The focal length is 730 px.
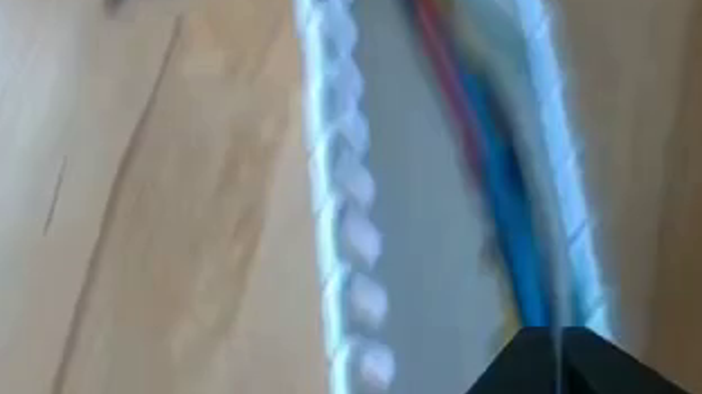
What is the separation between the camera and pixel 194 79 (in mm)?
223

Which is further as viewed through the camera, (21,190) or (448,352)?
(21,190)

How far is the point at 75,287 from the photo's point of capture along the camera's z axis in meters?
0.211

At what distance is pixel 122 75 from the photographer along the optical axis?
0.231 metres

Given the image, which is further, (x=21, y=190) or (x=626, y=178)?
(x=21, y=190)

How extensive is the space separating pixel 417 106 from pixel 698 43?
75mm

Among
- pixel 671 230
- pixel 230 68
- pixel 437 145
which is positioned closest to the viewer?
pixel 671 230

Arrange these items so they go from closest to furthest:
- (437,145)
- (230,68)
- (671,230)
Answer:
1. (671,230)
2. (437,145)
3. (230,68)

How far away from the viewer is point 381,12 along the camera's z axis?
20.6 centimetres

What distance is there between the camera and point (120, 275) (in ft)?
0.681

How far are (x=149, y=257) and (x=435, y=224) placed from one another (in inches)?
3.09

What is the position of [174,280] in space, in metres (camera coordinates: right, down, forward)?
(-0.045, 0.022, 0.202)

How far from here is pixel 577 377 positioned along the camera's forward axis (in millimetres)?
82

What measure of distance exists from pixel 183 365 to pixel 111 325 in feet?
0.080

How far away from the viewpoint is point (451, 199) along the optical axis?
0.185m

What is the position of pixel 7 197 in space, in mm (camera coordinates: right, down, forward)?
(-97, 0, 229)

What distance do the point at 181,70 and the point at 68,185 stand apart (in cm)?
4.5

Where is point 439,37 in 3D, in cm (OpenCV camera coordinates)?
(2.4, -4.3, 19.7)

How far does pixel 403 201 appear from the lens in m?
0.187

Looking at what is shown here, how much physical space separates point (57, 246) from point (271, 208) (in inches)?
2.48

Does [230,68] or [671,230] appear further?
[230,68]

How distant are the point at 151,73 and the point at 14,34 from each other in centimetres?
5.4

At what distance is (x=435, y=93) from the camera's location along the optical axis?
194mm
